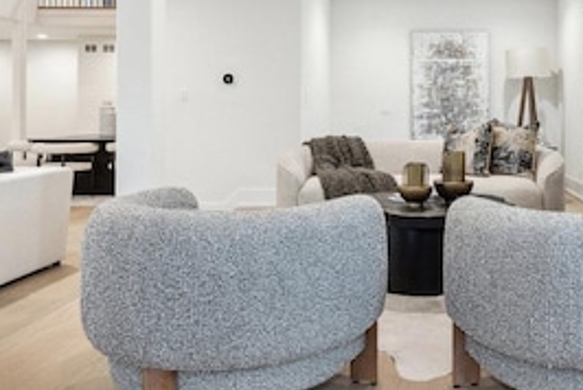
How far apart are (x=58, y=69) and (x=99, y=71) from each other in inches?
39.7

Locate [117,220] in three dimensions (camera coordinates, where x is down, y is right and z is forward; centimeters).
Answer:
(6, -50, 214)

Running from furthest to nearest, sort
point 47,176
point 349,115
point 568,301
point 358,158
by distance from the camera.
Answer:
point 349,115
point 358,158
point 47,176
point 568,301

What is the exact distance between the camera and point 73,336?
3426mm

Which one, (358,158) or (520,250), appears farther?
(358,158)

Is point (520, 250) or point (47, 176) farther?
point (47, 176)

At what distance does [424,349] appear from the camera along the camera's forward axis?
290 centimetres

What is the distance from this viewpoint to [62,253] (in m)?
4.82

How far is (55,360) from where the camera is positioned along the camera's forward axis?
10.3 ft

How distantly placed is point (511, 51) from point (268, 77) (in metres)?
3.11

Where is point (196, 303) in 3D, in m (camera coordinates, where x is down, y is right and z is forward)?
(0.31, -0.26, 2.08)

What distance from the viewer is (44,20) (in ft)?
35.3

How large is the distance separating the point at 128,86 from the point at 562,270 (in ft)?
9.12

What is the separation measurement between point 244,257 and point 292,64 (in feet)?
17.1

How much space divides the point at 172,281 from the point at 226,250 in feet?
0.58

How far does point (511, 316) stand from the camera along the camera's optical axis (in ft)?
6.66

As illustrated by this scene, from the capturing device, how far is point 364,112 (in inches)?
342

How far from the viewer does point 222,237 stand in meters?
2.06

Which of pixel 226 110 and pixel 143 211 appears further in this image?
pixel 226 110

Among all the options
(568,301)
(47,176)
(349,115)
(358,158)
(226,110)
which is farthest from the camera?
(349,115)

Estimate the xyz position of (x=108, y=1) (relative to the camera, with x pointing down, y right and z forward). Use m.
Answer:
(-2.97, -2.68, 10.37)

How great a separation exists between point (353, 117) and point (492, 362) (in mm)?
6708

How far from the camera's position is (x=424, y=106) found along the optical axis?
27.8 feet
